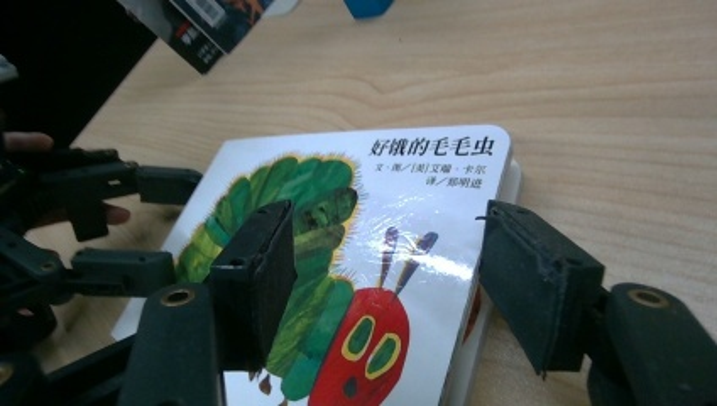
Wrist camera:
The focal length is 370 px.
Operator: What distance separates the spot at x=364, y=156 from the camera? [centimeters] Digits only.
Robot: 15.3
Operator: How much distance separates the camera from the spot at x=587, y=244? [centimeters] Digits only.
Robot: 11.7
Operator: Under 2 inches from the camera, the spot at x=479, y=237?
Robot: no
